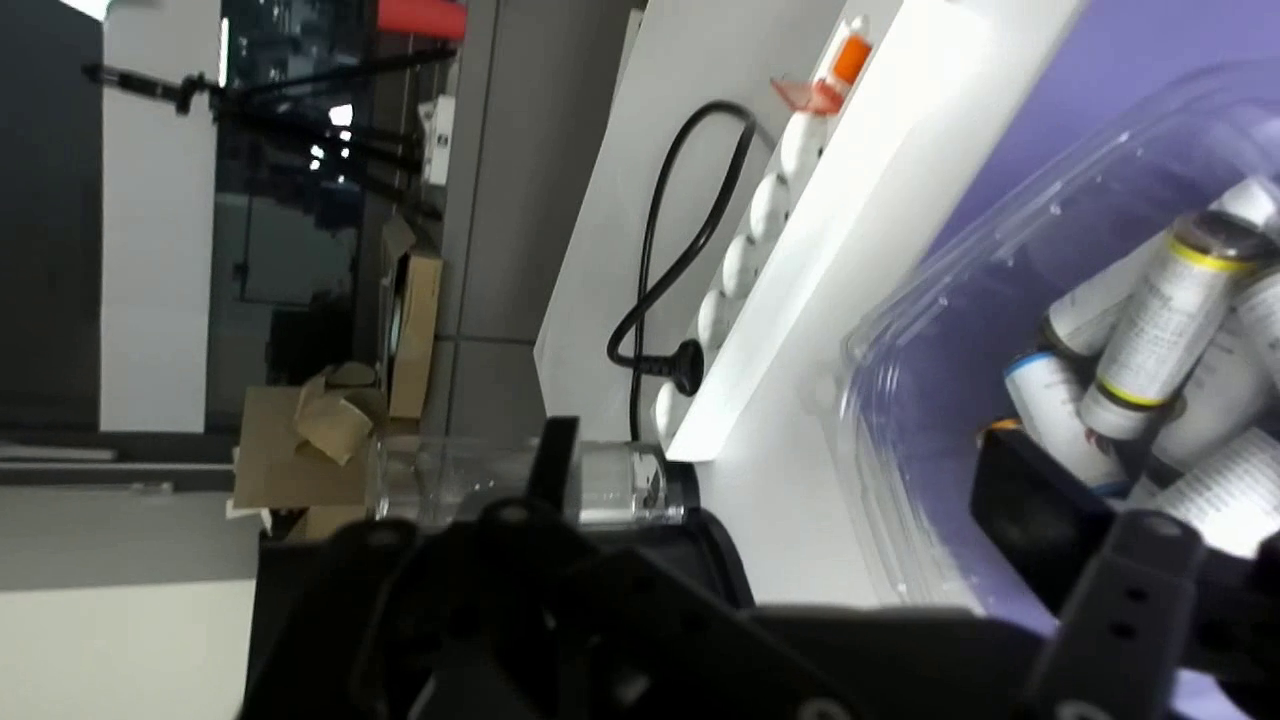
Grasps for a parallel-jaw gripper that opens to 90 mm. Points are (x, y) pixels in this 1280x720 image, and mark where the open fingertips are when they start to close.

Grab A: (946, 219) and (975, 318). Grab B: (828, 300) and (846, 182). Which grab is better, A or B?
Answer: A

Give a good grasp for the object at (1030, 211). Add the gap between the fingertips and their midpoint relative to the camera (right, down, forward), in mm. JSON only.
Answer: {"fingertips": [[950, 237], [979, 293]], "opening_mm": 33, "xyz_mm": [148, -46, 338]}

